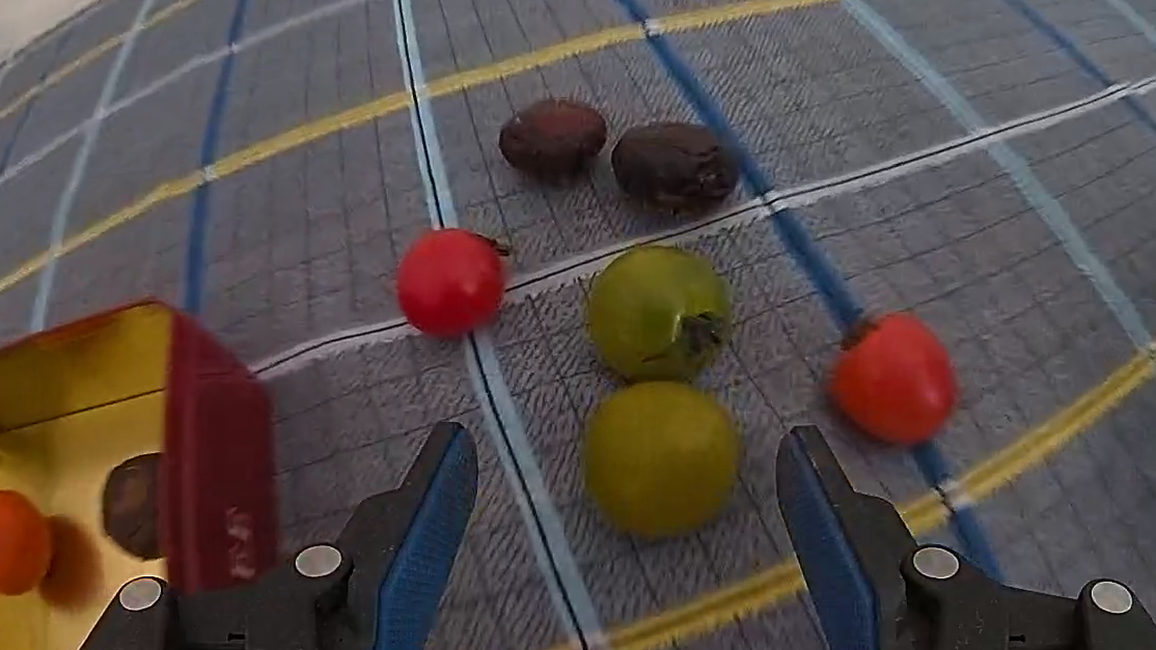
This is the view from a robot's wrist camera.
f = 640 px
true width of the yellow-green fruit near (x=663, y=449)	35 mm
